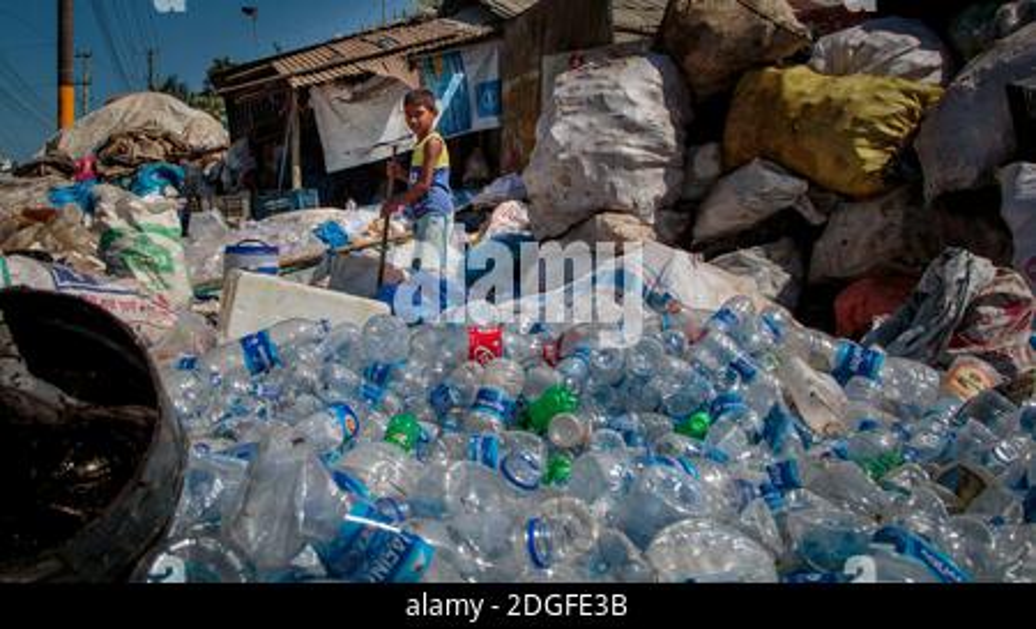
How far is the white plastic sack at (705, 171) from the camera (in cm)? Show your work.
Opposite edges: (707, 142), (700, 199)
Physical span ≈ 36.7 cm
Span in pixels = √((707 − 700)² + (199 − 142)²) = 57 px
Focal length ≈ 800 px
Depth = focal length × physical span ÷ span in pixels = 800 × 36.7 ÷ 57 = 515.1 cm
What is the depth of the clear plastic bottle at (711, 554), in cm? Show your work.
Opposite edges: (645, 555), (772, 555)
Physical span ≈ 27.7 cm
Span in pixels = 772 − 645 = 127 px
Depth = focal length × physical span ÷ span in pixels = 800 × 27.7 ÷ 127 = 174.5 cm
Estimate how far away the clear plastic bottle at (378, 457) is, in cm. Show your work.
Opposite edges: (336, 463), (419, 463)
Physical span ≈ 21.6 cm
Span in pixels = 419 − 336 = 83 px
Depth = focal length × physical span ÷ span in pixels = 800 × 21.6 ÷ 83 = 208.2 cm
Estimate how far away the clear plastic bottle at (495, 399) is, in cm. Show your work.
Opposite edges: (506, 359), (483, 431)
Physical span ≈ 25.5 cm
Span in pixels = √((506 − 483)² + (431 − 359)²) = 76 px
Depth = focal length × physical span ÷ span in pixels = 800 × 25.5 ÷ 76 = 268.4 cm
